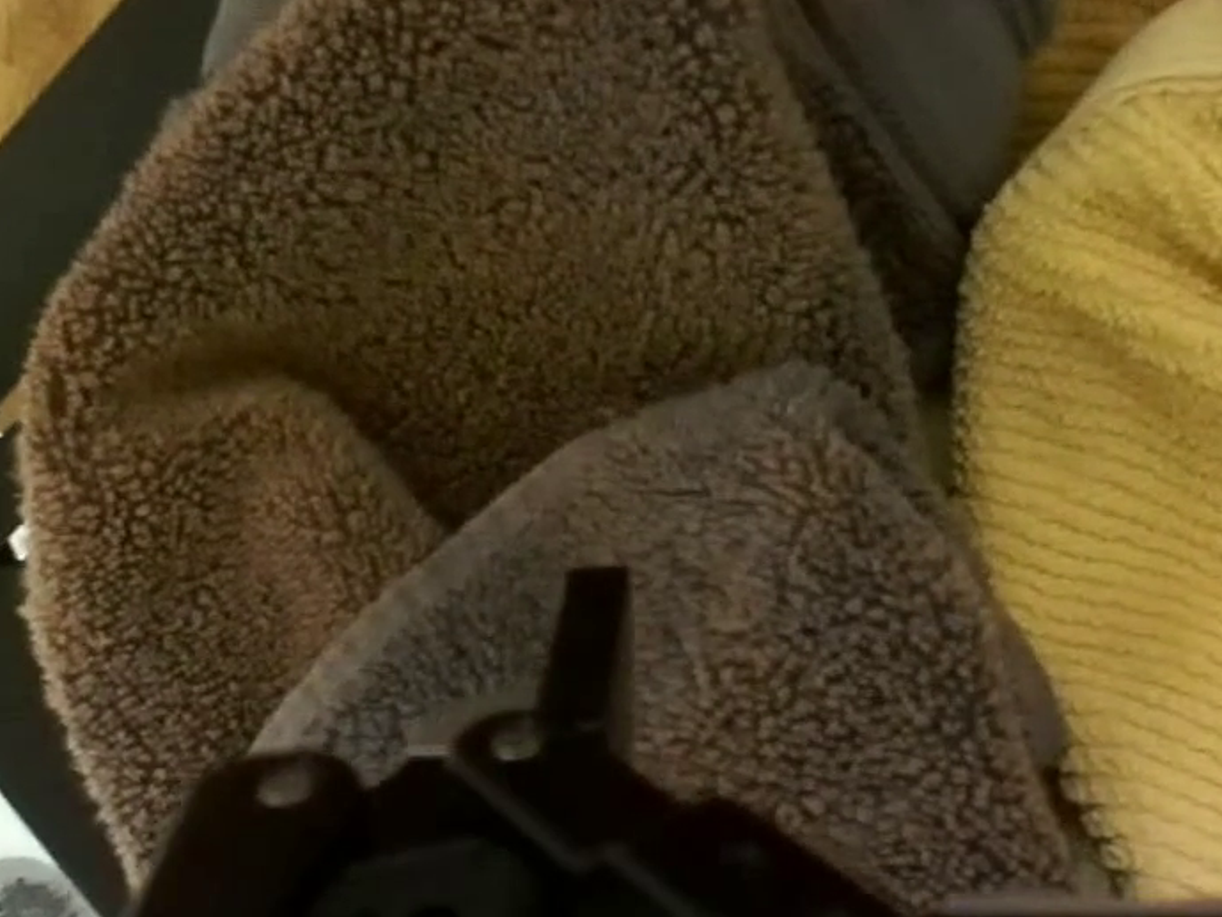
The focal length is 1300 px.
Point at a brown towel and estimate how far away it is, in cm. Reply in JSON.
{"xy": [476, 229], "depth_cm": 22.7}
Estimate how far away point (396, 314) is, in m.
0.23
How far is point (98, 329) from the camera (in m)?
0.22
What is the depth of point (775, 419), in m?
0.22
